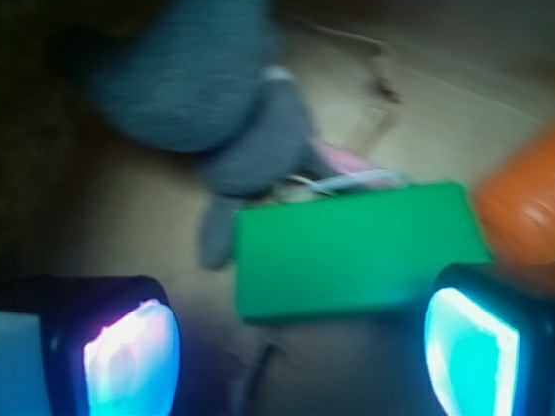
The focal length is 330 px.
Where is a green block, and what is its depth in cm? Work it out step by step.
Pixel: (364, 252)
Edge pixels: (236, 269), (481, 237)
Span in the image = √((481 − 236)² + (269 − 237)²) = 247 px
Physical span ≈ 5.9 cm
Depth = focal length × physical span / span in the image = 330 × 5.9 / 247 = 7.9 cm
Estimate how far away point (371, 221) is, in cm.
8.1
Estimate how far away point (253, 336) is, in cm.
9.6
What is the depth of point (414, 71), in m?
0.11
